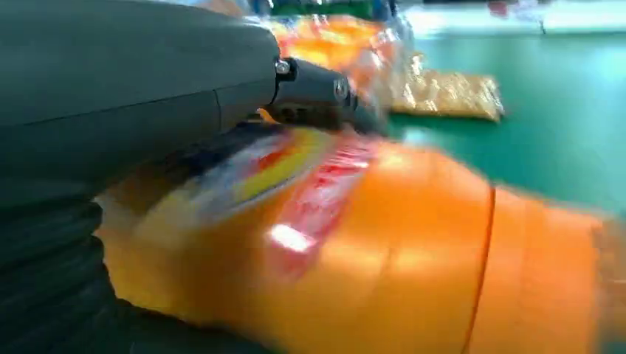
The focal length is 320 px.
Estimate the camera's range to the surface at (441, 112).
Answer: 10.8 inches, roughly.
